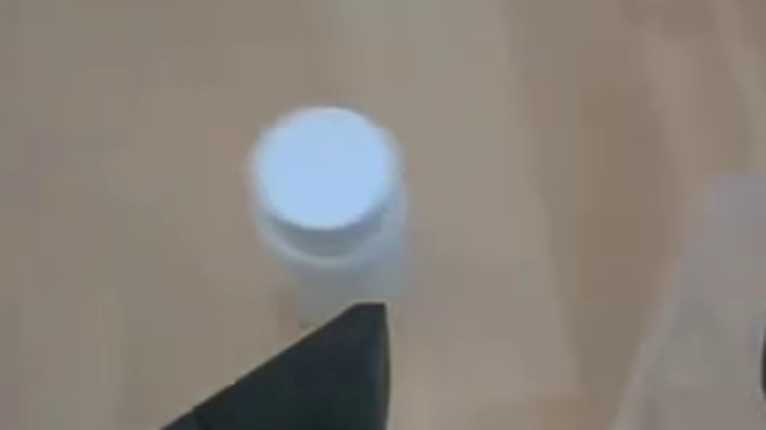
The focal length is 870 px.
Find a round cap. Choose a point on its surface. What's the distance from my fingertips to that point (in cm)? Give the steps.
Where the fingertips would meet: pixel (571, 374), depth ≈ 10.9 cm
Round cap: pixel (326, 158), depth ≈ 22.0 cm
Forward = object depth − fingertip depth = 22.0 − 10.9 = 11.1 cm
Right of the fingertips ≈ -5.1 cm
Down from the fingertips ≈ -3.6 cm
Straight-line distance = √(forward² + right² + down²) = √(11.1² + (-5.1)² + (-3.6)²) = 12.7 cm
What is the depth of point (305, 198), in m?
0.216
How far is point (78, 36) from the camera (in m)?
0.310
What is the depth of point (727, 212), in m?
0.302
